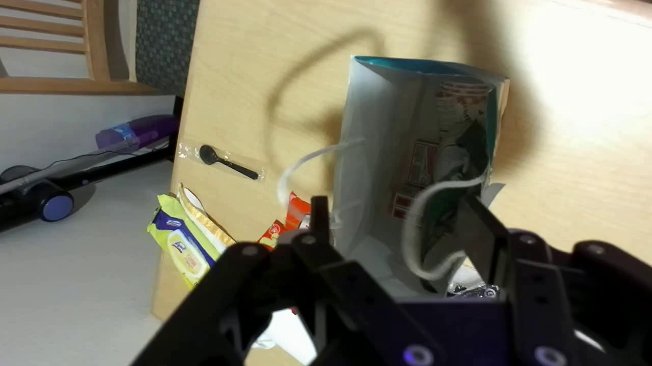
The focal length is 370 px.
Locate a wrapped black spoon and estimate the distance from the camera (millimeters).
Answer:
(229, 162), 704 millimeters

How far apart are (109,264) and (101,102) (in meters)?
0.571

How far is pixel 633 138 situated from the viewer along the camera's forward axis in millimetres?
450

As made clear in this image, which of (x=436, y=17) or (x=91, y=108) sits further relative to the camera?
(x=91, y=108)

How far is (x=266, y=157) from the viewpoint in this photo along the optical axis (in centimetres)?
66.9

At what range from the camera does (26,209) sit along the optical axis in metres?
1.037

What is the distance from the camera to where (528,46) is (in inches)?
18.45

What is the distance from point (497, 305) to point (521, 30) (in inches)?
18.73

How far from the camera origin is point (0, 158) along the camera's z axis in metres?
1.059

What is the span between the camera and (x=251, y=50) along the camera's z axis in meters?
0.628

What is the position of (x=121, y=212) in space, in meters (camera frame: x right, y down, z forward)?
(-0.685, 0.096, 1.240)

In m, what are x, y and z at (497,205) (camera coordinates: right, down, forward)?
(0.240, 0.031, 0.532)

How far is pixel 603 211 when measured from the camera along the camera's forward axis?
0.481 m

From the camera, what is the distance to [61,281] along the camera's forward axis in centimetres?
93.3

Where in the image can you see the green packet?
[445,205]

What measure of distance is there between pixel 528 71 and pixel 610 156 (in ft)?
0.476

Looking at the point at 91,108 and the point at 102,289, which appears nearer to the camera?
the point at 102,289

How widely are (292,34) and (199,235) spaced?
418mm

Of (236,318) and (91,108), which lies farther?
(91,108)
